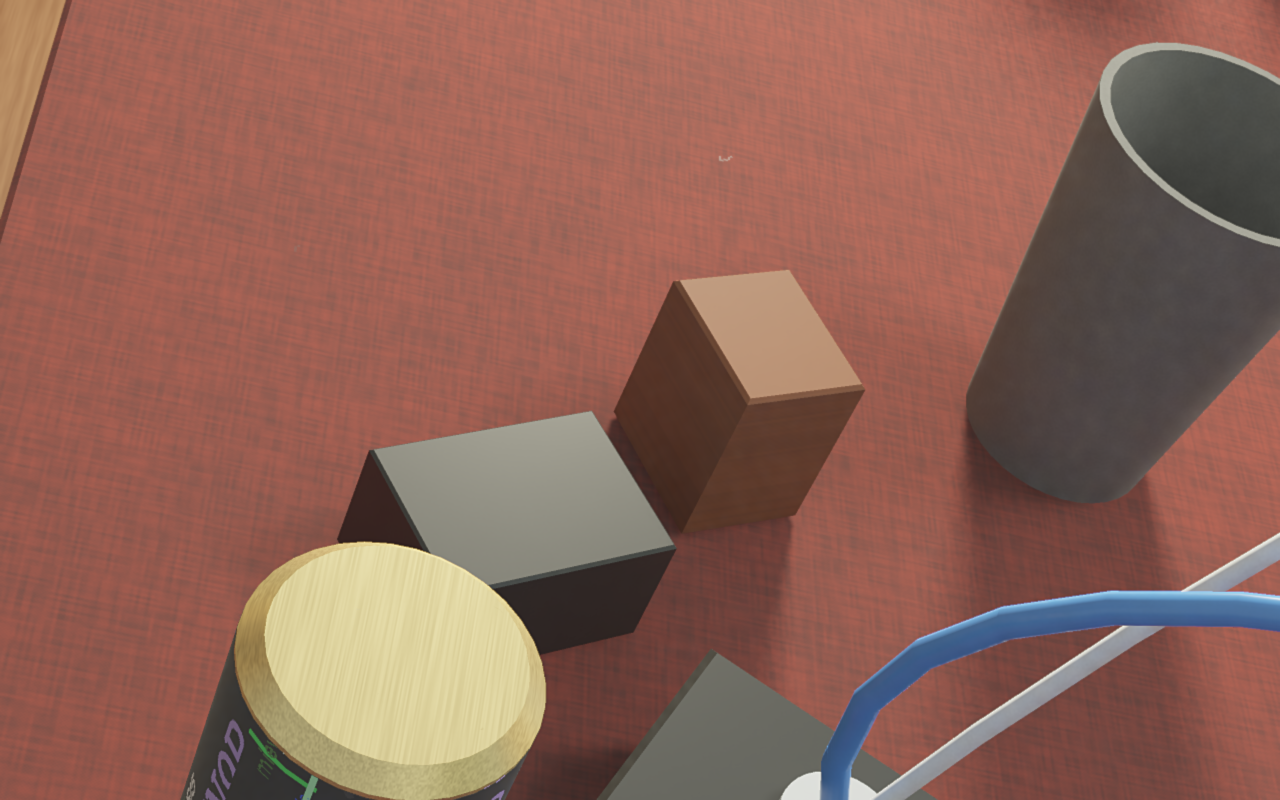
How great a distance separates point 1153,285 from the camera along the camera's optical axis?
0.61 metres

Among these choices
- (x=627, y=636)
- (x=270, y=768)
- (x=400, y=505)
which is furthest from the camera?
(x=627, y=636)

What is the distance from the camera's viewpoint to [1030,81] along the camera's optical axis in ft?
2.71

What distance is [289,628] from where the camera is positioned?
38.5cm

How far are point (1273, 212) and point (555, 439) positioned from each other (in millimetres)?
224

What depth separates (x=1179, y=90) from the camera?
2.148ft

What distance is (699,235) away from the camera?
0.71 metres

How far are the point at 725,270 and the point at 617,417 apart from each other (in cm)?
8.1

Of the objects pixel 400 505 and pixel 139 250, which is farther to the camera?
pixel 139 250

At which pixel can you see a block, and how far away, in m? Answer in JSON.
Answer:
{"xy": [736, 399], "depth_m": 0.588}

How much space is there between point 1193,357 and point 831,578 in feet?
0.37

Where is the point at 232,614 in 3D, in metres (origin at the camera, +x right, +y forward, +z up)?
(-0.096, 0.554, -0.051)

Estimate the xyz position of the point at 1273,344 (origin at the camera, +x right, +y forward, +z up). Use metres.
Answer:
(0.206, 0.764, 0.018)

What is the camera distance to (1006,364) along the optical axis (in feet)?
2.18

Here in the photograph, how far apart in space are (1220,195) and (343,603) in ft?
1.19

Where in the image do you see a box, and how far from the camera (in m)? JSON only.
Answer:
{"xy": [524, 522], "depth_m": 0.555}

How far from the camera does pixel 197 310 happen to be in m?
0.62

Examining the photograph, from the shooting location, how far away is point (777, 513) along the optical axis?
63.1 cm

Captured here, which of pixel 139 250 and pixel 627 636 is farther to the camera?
pixel 139 250
